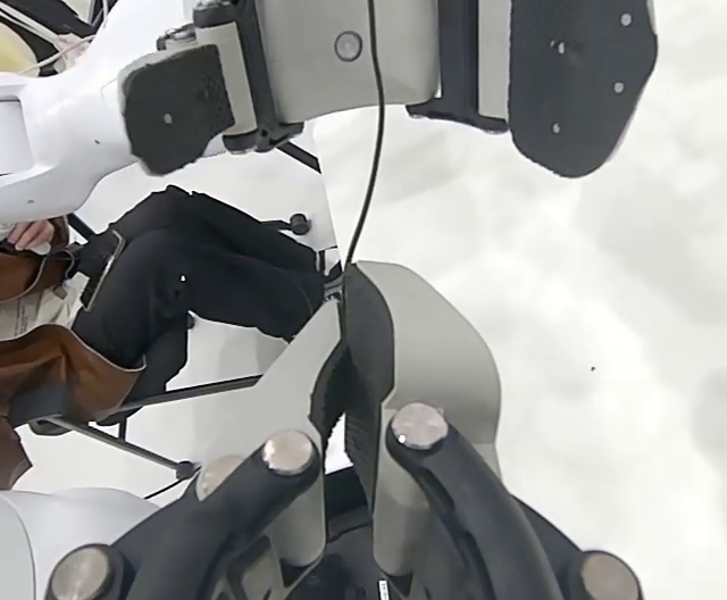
Is the camera more than 260 mm away from pixel (409, 280)? Answer: No
Is the camera more than 39 mm away from pixel (390, 402)? Answer: Yes
Is the camera more than 200 mm away from pixel (514, 15)? Answer: No
Is the camera more than 350 mm away from pixel (506, 48)? Answer: No
Is the camera more than 880 mm away from pixel (423, 163)? Answer: No
